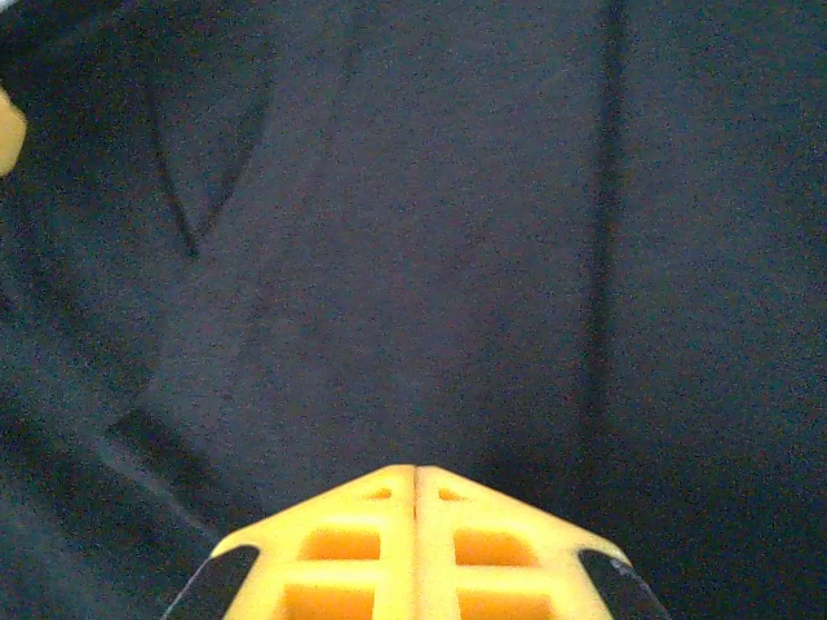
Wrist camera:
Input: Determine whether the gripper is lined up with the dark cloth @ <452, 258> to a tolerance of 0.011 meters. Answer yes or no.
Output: No
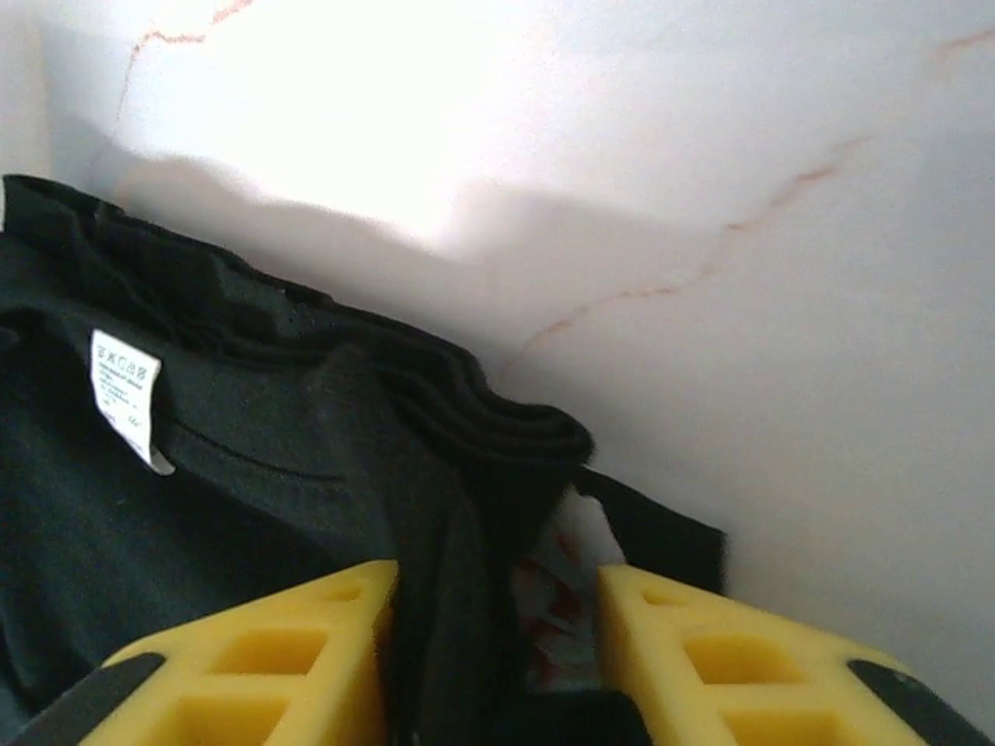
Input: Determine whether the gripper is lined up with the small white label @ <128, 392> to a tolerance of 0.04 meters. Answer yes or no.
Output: No
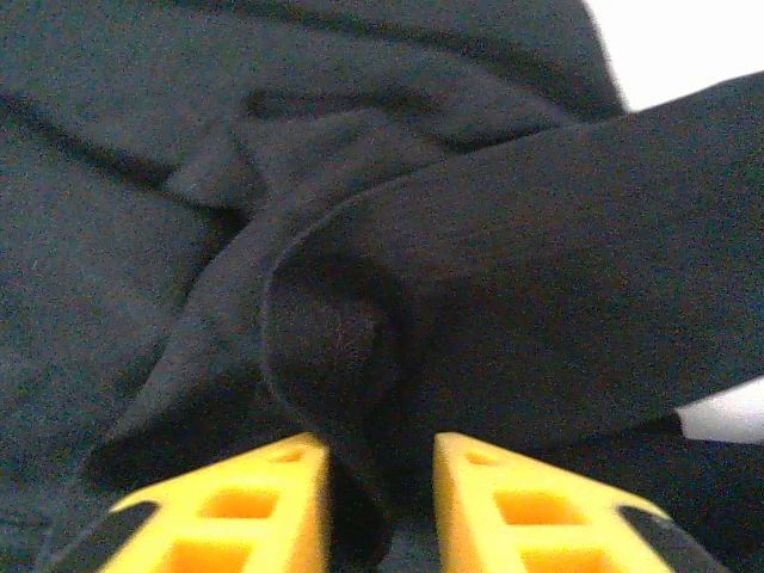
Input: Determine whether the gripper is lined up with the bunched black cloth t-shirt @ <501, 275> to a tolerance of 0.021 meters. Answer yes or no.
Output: No
